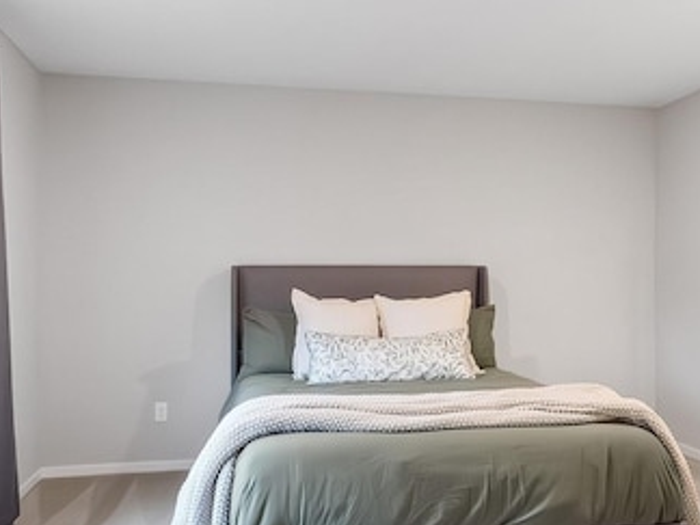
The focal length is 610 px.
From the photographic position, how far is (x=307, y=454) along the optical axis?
188cm

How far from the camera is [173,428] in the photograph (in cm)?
379

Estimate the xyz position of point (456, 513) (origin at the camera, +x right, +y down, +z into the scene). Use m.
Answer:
(0.34, 0.79, 1.89)

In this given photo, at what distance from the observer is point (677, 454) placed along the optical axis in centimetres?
208

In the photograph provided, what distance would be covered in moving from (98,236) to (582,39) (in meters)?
2.96

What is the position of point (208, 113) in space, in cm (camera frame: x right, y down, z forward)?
(-87, -92, 390)

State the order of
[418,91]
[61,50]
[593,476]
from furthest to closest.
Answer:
[418,91], [61,50], [593,476]

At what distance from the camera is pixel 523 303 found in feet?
13.7

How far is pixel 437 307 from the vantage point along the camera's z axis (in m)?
3.55

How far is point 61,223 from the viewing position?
148 inches

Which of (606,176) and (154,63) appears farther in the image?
(606,176)

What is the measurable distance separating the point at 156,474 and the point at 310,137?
229cm

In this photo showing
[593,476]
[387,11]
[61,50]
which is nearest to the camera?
[593,476]

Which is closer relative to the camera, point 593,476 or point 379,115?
point 593,476

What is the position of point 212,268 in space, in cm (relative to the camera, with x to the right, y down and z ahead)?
(-85, 5, 387)

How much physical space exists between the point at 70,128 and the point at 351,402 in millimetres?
2675

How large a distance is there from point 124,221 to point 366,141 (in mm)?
1593

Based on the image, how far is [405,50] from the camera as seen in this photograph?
333cm

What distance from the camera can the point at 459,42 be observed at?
3204 millimetres

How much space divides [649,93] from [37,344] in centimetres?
414

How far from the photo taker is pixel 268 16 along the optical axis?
2.92 m

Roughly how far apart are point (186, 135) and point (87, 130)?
22.8 inches
